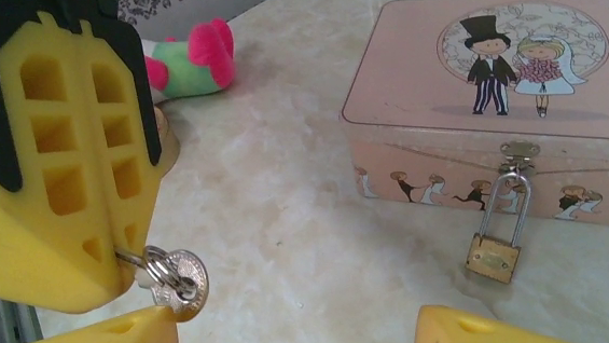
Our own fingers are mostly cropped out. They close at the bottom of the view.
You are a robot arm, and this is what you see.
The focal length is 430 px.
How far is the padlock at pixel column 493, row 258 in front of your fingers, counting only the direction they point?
15.8 cm.
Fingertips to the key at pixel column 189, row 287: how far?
2.6 cm.
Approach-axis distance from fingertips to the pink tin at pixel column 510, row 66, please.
23.7 cm.
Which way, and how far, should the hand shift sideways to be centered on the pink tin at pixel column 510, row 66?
Right 15.7 cm.
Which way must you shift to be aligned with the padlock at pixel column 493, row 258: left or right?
Right.
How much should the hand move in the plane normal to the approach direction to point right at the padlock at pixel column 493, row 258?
Right 13.3 cm; down 10.5 cm.
